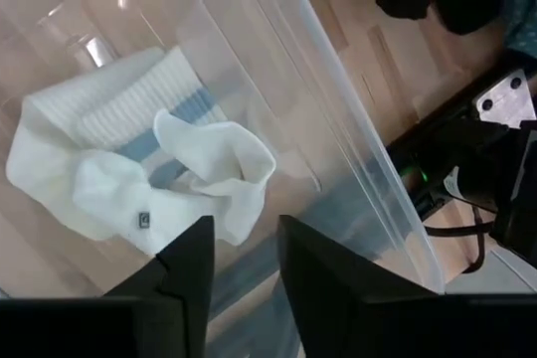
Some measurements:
sideways and up-down fingertip shift to the white cloth at pixel (83,119): left: 0.098 metres, up: 0.020 metres
gripper advance needed to reach the white cloth at pixel (83,119): 0.104 metres
fingertips to the teal fabric at pixel (520,35): 0.264 metres
